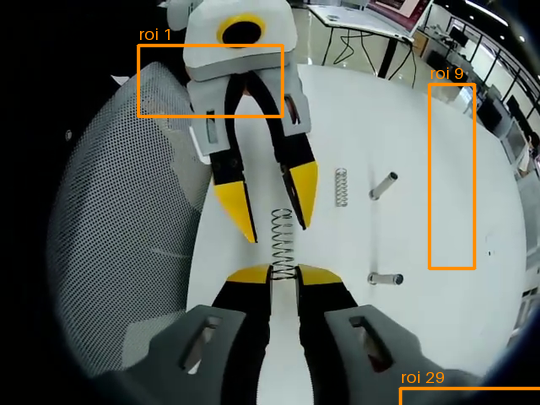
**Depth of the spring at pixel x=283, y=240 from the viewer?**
20.8 cm

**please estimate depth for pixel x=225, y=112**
11.4 cm

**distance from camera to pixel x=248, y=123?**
29.8 cm

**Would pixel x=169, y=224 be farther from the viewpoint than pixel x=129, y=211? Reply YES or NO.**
YES

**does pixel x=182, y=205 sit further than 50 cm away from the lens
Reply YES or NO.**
NO

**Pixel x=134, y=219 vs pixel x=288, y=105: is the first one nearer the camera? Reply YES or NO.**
NO

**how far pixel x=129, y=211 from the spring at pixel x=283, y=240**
18.4 cm

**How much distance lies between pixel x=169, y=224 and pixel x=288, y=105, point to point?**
20.0 cm

